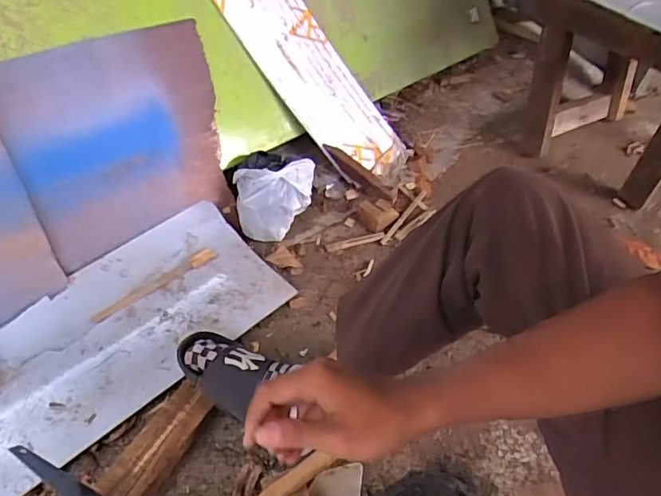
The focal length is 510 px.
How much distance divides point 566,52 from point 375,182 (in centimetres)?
62.3

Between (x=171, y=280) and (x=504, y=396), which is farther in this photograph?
(x=171, y=280)

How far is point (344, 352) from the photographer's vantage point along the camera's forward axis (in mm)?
715

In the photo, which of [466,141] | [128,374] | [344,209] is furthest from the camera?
[466,141]

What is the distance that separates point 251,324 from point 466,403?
606 mm

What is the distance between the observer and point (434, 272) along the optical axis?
2.134 feet

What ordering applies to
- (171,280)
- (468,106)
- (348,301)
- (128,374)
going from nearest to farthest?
(348,301), (128,374), (171,280), (468,106)

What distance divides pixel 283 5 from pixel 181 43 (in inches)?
11.41

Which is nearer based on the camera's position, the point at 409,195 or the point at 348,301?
the point at 348,301

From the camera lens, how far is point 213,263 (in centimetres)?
101.6

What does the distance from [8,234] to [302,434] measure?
745 millimetres

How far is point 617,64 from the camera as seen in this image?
156.8 centimetres

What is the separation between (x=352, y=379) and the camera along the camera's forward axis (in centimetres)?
39.4

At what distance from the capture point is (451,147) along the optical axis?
147.4 centimetres

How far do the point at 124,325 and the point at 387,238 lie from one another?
1.916ft

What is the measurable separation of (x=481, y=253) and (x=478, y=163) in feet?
3.06

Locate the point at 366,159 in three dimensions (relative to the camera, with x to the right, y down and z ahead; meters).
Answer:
(0.094, -0.232, 1.320)

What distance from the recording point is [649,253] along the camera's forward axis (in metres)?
1.19

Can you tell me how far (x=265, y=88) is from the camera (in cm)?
120.7

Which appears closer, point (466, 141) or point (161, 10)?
point (161, 10)

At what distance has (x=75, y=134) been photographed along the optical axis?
925 millimetres

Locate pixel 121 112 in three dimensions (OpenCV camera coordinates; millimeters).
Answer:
(-404, -262, 981)

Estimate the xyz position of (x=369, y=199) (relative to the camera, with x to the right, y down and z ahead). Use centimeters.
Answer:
(9.4, -11.5, 121.2)
